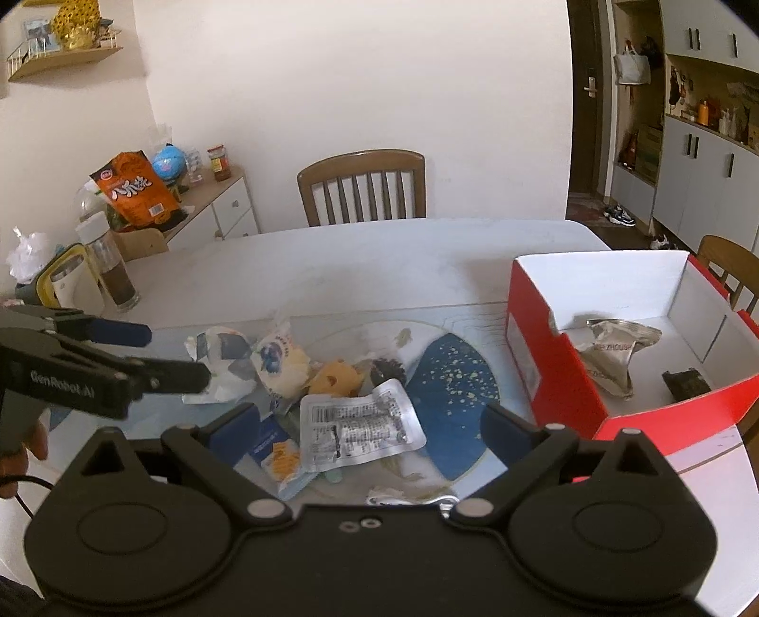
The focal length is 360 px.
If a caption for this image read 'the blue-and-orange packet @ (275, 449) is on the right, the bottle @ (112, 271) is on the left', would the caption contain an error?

no

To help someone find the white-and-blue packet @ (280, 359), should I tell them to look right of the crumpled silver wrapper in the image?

no

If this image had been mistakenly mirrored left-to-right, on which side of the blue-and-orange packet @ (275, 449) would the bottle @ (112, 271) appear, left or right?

right

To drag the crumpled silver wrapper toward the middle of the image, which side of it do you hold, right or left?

left

